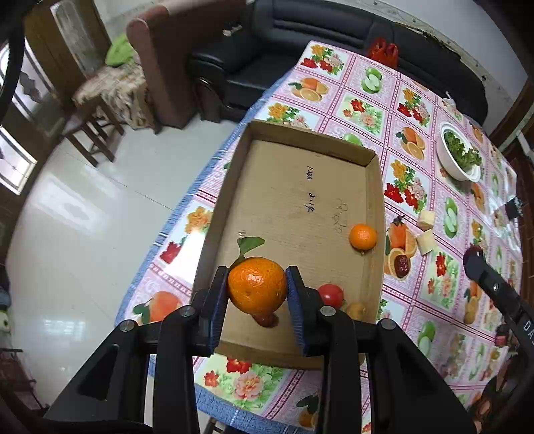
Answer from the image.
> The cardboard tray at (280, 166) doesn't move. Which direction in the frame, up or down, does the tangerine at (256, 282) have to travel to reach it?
up
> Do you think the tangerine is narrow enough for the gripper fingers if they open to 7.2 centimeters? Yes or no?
yes
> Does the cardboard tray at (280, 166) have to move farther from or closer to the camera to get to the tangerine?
closer
